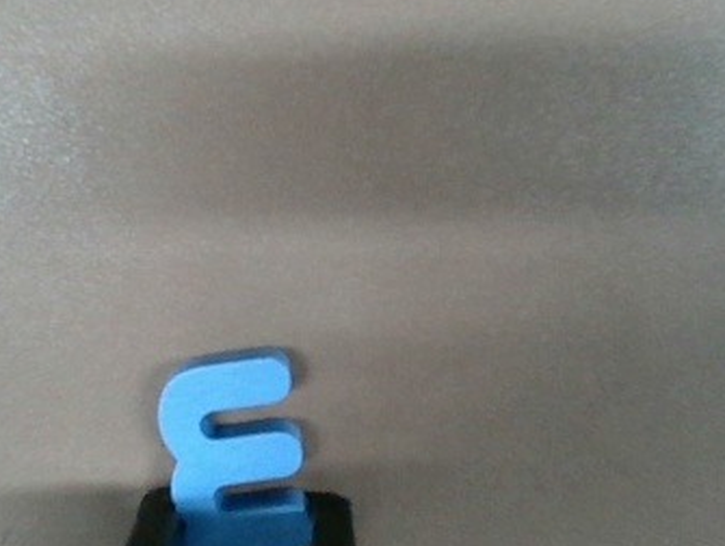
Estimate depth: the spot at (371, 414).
0.157 m
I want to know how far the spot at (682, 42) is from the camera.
0.151 m
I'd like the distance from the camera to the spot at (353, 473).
0.159 m
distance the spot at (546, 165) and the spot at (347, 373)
0.052 m
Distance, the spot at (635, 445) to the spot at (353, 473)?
0.053 m
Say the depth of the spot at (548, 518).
0.164 m
